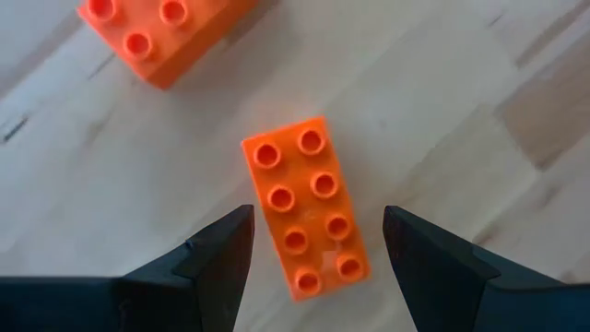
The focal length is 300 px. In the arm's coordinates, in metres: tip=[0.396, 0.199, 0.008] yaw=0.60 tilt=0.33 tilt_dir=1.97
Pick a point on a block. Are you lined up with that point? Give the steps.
Block: at (293, 166)
Going straight down, the gripper lands at: (324, 220)
Error right in the picture ≈ -0.012 m
Error up in the picture ≈ 0.020 m
Picture right, in the arm's axes = (cos(yaw), sin(yaw)) = (cos(0.60), sin(0.60)) = (0.825, 0.565)
Picture up, in the arm's axes = (-sin(yaw), cos(yaw)) = (-0.565, 0.825)
Move = error right × picture right + error up × picture up = -0.012 × (0.825, 0.565) + 0.020 × (-0.565, 0.825) = (-0.021, 0.010) m
New position = tip + move = (0.396, 0.199) + (-0.021, 0.010) = (0.375, 0.209) m
Distance to move = √((-0.021)² + 0.010²) = 0.023 m
Lined up (within 0.02 m)? 0.023 ≥ 0.02, so no
